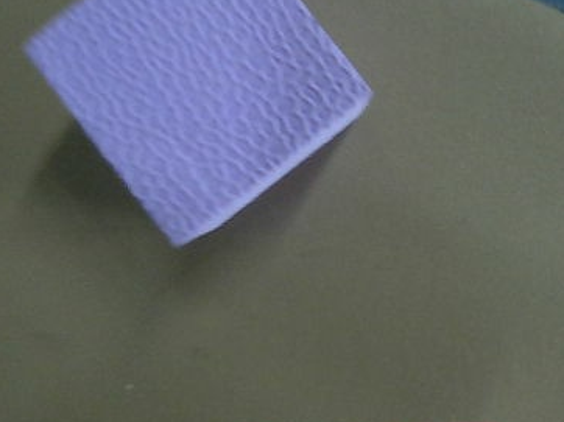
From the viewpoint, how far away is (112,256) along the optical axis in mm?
236

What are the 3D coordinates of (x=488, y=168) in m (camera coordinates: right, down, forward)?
(0.066, -0.013, 0.227)

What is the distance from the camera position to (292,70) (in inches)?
6.68

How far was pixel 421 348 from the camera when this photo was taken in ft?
0.763

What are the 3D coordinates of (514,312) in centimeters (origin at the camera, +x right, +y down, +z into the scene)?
(7.5, 3.2, 23.0)

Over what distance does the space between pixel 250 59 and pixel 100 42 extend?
0.036 meters

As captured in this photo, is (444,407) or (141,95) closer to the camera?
(141,95)

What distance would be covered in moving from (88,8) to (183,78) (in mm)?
28

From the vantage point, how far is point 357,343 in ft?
0.766

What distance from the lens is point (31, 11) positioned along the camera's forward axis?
232 mm

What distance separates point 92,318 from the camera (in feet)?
0.779

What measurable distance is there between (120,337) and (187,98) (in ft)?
0.324

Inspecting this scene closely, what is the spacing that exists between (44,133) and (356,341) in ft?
0.396

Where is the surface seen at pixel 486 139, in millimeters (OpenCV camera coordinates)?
(65, -23, 227)

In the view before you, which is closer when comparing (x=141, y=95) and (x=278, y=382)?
(x=141, y=95)

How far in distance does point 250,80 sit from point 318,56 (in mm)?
17

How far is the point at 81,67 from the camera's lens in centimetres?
17.2

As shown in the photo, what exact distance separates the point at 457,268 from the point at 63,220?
0.128 m

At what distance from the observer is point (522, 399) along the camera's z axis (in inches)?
9.13

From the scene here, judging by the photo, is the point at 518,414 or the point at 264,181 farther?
the point at 518,414

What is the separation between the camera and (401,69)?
0.227 metres
